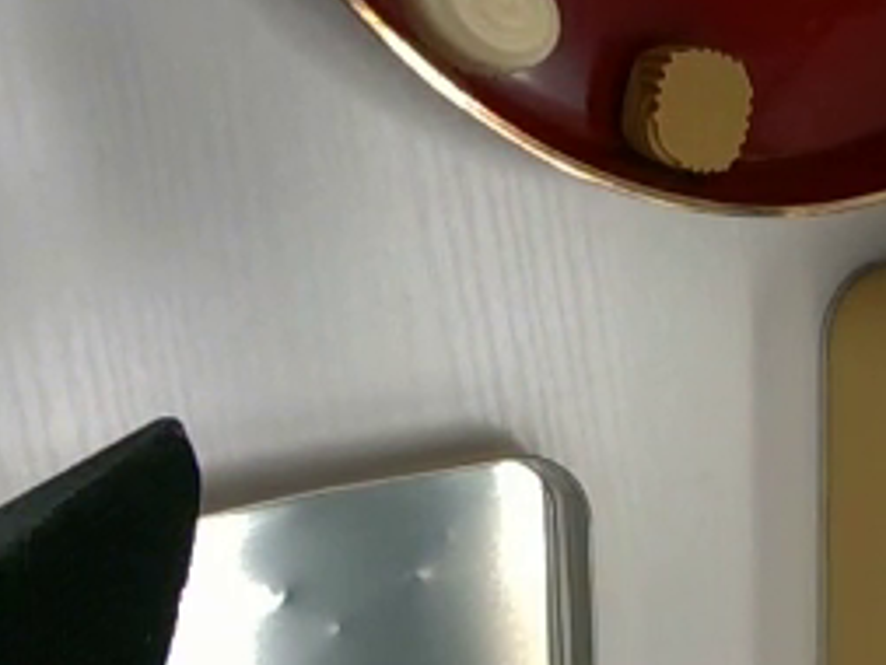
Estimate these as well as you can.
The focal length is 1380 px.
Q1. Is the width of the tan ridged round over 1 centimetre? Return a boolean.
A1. true

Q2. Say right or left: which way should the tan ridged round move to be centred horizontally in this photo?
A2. left

